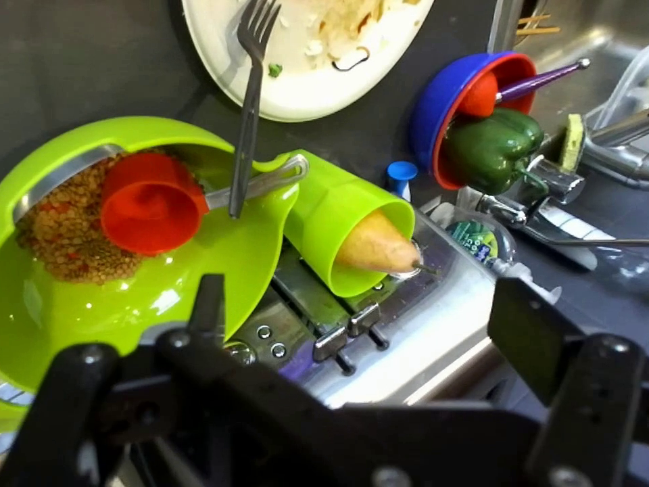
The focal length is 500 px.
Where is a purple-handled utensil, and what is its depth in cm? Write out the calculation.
Position in the image: (528, 85)
Opposite edges: (495, 98), (590, 62)
Span in the image = sqrt((590 - 495)**2 + (98 - 62)**2) = 102 px
Actual span ~ 9.2 cm
Distance = focal length * actual span / span in the image = 500 * 9.2 / 102 = 45.1 cm
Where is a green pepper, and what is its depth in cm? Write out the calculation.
Position in the image: (492, 144)
Opposite edges: (474, 188), (505, 108)
Span in the image = sqrt((505 - 474)**2 + (188 - 108)**2) = 86 px
Actual span ~ 7.9 cm
Distance = focal length * actual span / span in the image = 500 * 7.9 / 86 = 45.9 cm
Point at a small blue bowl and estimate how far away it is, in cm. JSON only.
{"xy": [510, 65], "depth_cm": 45.9}
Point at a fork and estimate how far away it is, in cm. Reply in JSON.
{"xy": [251, 22], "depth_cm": 31.6}
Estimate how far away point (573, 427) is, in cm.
8.1
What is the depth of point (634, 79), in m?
0.746
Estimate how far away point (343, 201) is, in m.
0.351
